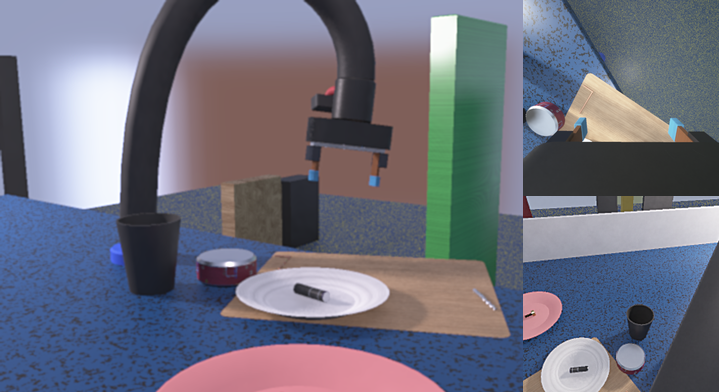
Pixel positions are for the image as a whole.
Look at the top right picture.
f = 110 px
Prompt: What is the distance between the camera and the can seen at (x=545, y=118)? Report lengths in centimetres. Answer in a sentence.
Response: The camera sees the can seen at (x=545, y=118) at a depth of 24.9 cm.

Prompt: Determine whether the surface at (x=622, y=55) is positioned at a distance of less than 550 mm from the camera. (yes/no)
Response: No.

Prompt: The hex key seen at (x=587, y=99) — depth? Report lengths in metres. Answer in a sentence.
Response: The hex key seen at (x=587, y=99) lies at roughly 0.252 m from the camera.

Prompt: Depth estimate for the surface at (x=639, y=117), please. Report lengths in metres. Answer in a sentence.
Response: The camera is separated from the surface at (x=639, y=117) by 0.252 m.

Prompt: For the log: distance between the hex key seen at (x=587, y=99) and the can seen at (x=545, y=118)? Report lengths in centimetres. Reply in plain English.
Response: Straight-line distance, the hex key seen at (x=587, y=99) to the can seen at (x=545, y=118): 10.9 cm.

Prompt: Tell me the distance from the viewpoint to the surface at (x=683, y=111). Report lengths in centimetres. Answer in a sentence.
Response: The range from the camera to the surface at (x=683, y=111) is 101.9 cm.

